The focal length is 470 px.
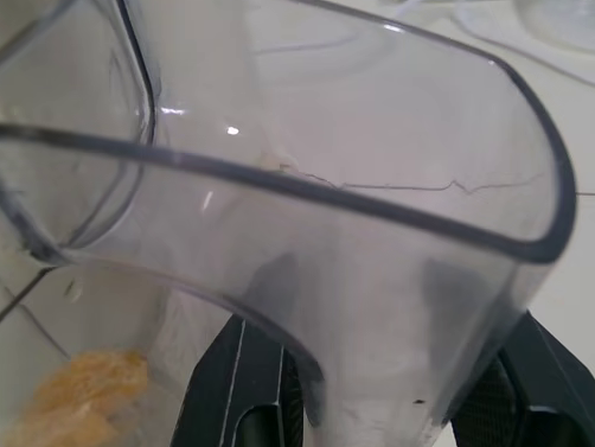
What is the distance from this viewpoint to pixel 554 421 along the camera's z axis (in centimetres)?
5.9

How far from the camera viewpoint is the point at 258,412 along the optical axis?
59 millimetres

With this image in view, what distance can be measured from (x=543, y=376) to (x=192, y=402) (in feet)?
0.157

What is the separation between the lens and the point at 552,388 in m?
0.061

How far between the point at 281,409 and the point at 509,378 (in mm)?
32

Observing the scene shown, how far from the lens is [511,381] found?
0.063m

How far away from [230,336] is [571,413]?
47 mm

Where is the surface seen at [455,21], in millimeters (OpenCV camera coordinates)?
(136, -173, 407)

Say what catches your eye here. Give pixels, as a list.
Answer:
- soft yellow-orange orange segments (75, 439)

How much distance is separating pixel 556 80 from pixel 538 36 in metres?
0.057

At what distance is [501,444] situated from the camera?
0.062 metres

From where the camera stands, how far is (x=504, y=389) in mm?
63

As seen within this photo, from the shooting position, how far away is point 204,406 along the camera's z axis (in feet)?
0.196

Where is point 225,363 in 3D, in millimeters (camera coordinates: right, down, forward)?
(-10, 20, 66)

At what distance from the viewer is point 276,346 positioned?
0.068m

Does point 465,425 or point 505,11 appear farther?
point 505,11
